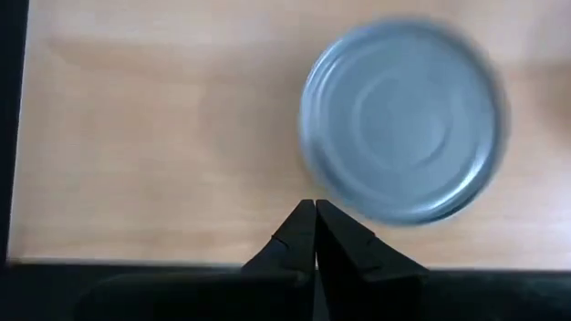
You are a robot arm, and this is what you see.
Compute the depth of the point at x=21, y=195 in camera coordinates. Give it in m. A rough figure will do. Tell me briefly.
0.15 m from the camera.
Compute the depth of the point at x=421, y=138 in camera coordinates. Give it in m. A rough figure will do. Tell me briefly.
0.13 m from the camera.
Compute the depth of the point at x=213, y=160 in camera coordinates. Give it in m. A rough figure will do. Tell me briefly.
0.15 m from the camera.
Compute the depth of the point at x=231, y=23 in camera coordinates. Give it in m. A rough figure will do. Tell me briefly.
0.15 m from the camera.
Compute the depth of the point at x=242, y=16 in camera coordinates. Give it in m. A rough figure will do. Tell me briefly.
0.15 m from the camera.
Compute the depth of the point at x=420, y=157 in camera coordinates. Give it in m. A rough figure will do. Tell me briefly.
0.13 m from the camera.
